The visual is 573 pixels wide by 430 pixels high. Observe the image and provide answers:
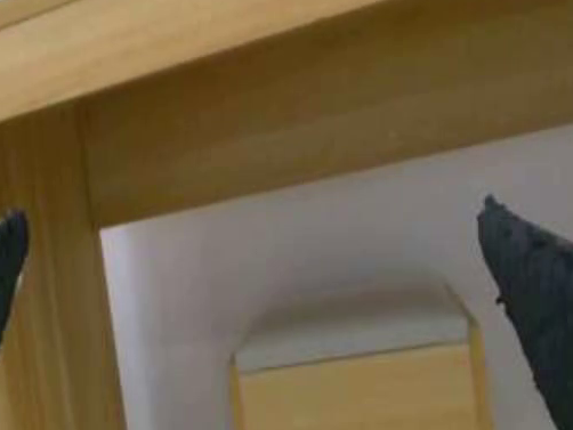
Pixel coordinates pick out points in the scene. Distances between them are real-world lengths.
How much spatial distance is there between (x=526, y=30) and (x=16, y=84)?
0.707 metres

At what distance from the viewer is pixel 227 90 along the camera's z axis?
94.6 cm

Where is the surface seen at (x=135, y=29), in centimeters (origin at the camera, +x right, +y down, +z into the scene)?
(-16.4, -15.0, 58.4)

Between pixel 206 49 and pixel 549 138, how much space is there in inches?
24.22

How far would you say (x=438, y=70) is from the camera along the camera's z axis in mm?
885

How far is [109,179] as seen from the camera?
997 millimetres

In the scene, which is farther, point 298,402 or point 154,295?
point 154,295

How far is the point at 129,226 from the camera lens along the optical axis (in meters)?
1.082

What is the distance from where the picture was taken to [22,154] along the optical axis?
79.8 centimetres

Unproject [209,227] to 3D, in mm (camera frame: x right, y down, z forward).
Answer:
(-150, 18, 1053)

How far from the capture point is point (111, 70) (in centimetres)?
59.1

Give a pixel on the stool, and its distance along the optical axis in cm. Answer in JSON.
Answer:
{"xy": [360, 378], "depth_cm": 74.7}

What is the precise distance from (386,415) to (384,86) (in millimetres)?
382

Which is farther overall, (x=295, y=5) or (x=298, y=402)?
(x=298, y=402)

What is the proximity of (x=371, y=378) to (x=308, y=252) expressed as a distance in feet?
0.992

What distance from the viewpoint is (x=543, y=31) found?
2.813 ft

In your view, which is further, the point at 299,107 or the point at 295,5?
the point at 299,107

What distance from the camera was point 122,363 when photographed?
1.099 meters
